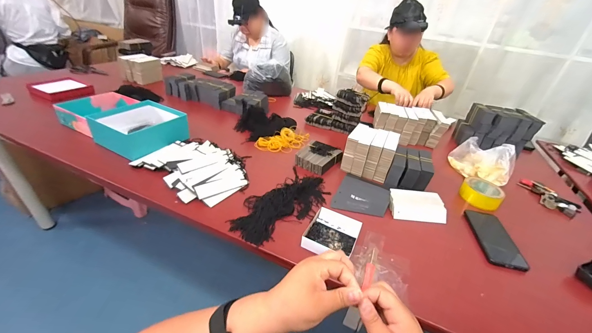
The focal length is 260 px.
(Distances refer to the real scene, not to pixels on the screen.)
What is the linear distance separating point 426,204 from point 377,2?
1.588 meters

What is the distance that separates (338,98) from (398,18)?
73.2 cm

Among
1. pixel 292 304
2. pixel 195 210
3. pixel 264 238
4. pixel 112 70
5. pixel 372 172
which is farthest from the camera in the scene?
pixel 112 70

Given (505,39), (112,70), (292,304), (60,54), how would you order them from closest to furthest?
(292,304), (112,70), (505,39), (60,54)

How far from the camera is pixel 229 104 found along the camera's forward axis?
1038 millimetres

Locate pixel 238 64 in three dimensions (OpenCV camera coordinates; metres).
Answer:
(-0.399, -0.711, 1.782)

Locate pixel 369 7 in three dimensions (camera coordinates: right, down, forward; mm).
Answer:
(492, -1062, 1713)

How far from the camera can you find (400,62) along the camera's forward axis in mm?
1455

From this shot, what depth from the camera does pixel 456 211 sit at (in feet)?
2.201

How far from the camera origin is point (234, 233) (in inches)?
20.73

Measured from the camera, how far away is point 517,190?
789 millimetres

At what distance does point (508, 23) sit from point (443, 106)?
0.565m

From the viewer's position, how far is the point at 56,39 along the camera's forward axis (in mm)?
1782

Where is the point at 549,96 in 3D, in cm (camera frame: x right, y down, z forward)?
(152.1, -42.1, 154.3)

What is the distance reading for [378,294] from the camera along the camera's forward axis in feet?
1.043

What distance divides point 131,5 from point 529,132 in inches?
109.17

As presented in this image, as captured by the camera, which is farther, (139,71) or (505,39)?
(505,39)

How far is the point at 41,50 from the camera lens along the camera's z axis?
1.684 metres

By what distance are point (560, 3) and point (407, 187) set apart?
1.560m

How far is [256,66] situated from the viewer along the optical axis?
1.227 m

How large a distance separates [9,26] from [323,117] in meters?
1.986

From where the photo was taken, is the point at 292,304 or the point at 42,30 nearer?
the point at 292,304

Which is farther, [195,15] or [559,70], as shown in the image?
[195,15]
